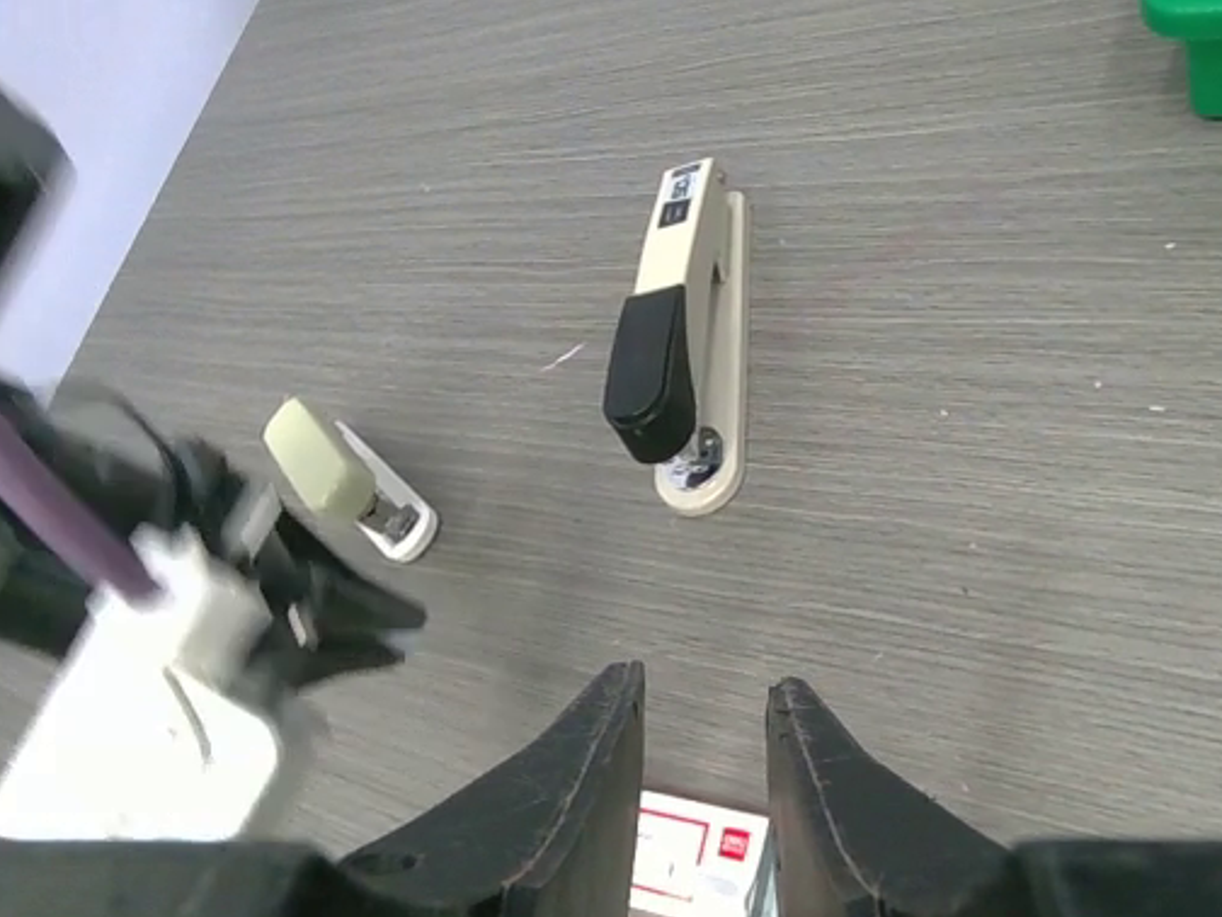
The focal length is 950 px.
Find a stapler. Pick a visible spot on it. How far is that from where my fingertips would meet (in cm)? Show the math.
Where the fingertips would meet: at (701, 693), depth ~ 14.9 cm
Stapler: at (675, 399), depth ~ 33.4 cm
Ahead = object depth - fingertip depth = 33.4 - 14.9 = 18.5 cm
Right of the fingertips ~ -1.3 cm
Down from the fingertips ~ -8.1 cm
Total distance = sqrt(ahead**2 + right**2 + down**2) = sqrt(18.5**2 + (-1.3)**2 + (-8.1)**2) = 20.2 cm
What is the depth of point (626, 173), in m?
0.463
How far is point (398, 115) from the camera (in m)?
0.570
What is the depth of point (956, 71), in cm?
39.8
